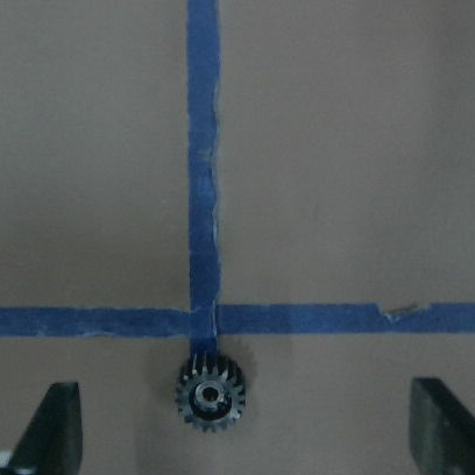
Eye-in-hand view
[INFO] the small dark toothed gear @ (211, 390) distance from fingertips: 1.4 cm
